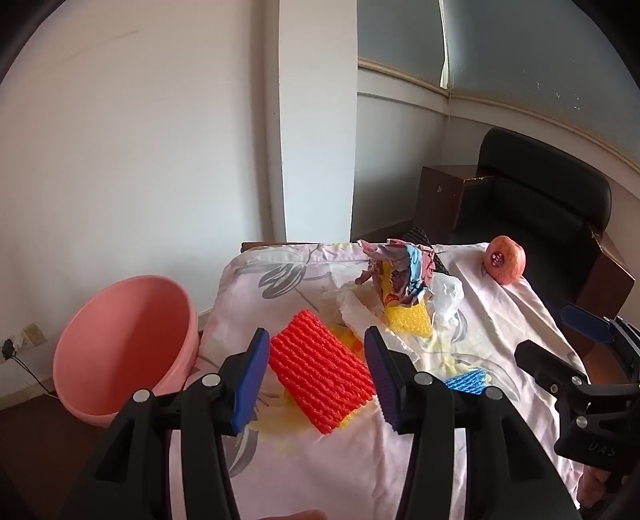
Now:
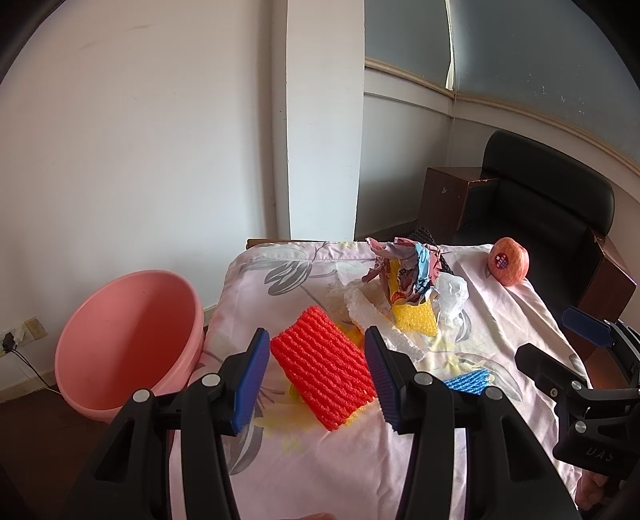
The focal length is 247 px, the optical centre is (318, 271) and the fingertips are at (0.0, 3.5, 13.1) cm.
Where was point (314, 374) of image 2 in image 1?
[306, 378]
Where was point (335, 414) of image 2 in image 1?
[328, 418]
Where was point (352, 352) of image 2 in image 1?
[344, 355]
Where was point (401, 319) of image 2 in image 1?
[394, 321]
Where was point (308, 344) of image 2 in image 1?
[299, 348]
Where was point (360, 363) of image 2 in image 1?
[352, 366]
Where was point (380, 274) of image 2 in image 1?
[373, 275]
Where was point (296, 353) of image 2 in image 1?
[287, 357]
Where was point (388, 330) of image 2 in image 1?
[381, 332]
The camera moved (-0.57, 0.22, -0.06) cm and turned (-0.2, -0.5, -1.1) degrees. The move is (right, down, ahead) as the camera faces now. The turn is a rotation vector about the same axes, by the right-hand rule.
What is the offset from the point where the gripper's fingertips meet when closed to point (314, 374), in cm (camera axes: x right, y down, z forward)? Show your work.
Match in image 1: (306, 378)
Lens distortion: small
Corrected for the turn = (306, 378) rotated by (0.2, 0.5, 1.1) degrees = (306, 377)
Disparity in x = 306 - 314 = -8 px, too small to triangulate
Depth ≈ 16.7 cm
Right of the camera ≈ -0.3 cm
Down from the camera ≈ 7.4 cm
From the fingertips = (right, down, depth) - fingertips = (-0.3, 7.4, 16.7) - (0.0, 3.5, 13.1) = (-0.3, 3.9, 3.6) cm
Between the fingers? no
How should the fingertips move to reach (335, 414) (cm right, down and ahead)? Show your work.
Match in image 1: (328, 418)
Lens distortion: too large to triangulate
Depth ≈ 16.0 cm
Right of the camera ≈ 1.2 cm
Down from the camera ≈ 10.5 cm
From the fingertips = (right, down, depth) - fingertips = (1.2, 10.5, 16.0) - (0.0, 3.5, 13.1) = (1.2, 7.0, 2.9) cm
Between the fingers? no
